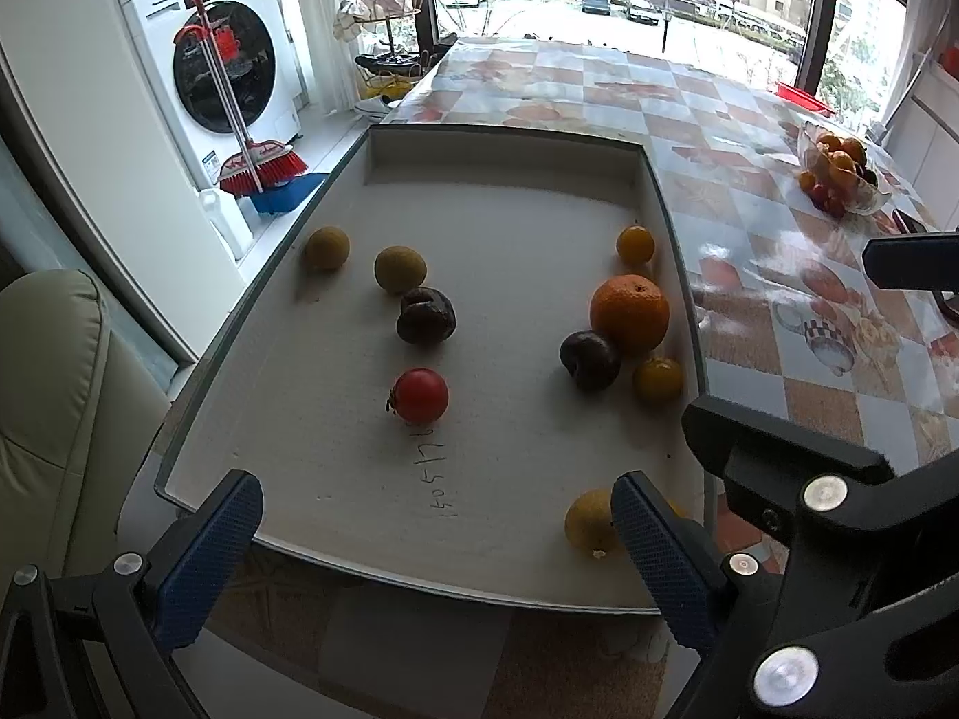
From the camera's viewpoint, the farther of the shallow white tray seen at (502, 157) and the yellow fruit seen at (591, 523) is the shallow white tray.
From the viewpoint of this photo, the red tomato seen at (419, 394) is 168 mm away.
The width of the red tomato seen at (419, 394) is 24 mm.
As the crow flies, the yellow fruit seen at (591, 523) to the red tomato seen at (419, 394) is 82 mm.
